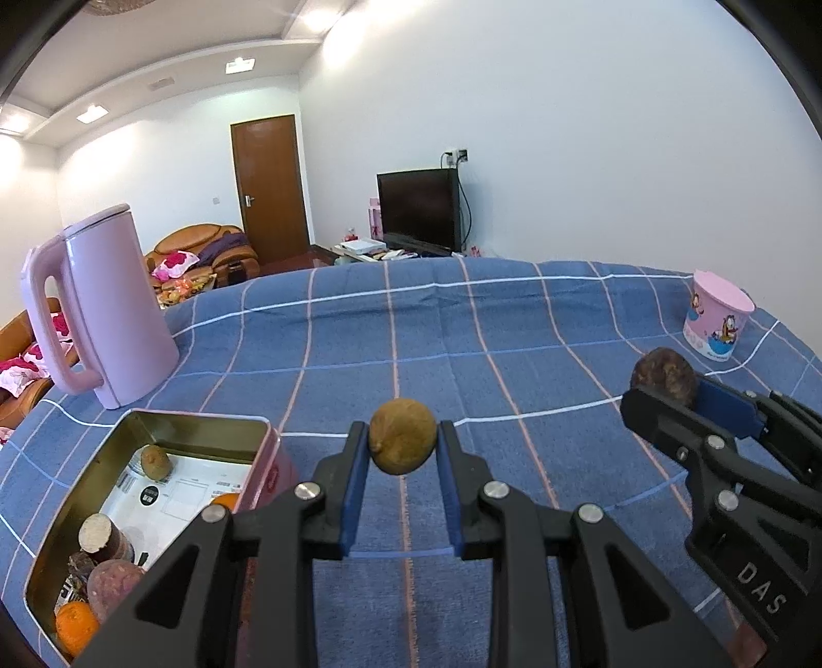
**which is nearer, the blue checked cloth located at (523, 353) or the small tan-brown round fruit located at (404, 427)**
The small tan-brown round fruit

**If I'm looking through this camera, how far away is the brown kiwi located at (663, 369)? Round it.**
0.10 m

